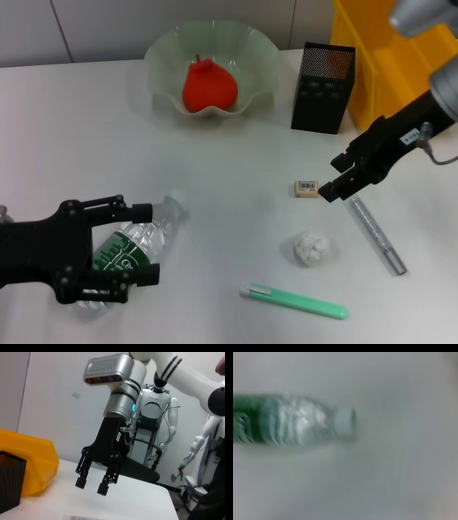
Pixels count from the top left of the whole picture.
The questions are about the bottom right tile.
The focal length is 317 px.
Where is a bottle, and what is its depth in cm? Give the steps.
Pixel: (277, 420)
Edge pixels: (275, 446), (279, 393)
Apparent span = sqrt((279 - 275)^2 + (446 - 393)^2) = 53 px
Real span ≈ 6.1 cm
Distance from the camera = focal length * real span / apparent span = 317 * 6.1 / 53 = 36.5 cm
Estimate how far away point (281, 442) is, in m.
0.358
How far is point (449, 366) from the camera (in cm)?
38.7
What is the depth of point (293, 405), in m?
0.351
